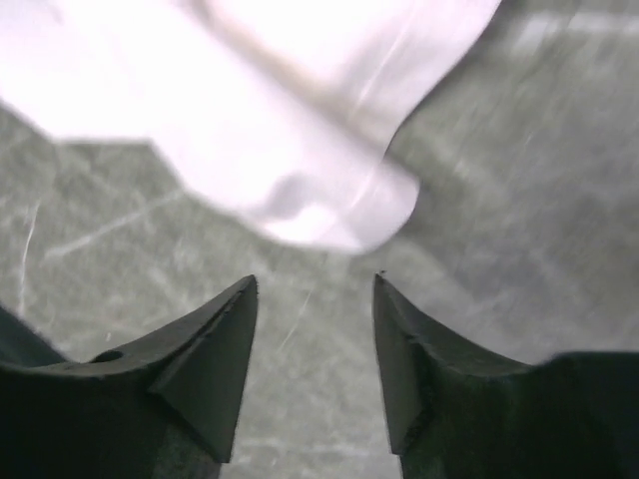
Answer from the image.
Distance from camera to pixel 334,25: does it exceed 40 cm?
no
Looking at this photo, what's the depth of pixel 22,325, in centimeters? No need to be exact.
37 cm
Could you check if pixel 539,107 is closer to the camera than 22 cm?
yes
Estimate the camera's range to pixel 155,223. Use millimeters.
259 mm
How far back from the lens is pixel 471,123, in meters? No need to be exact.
0.18 m
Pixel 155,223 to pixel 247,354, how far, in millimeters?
163 mm
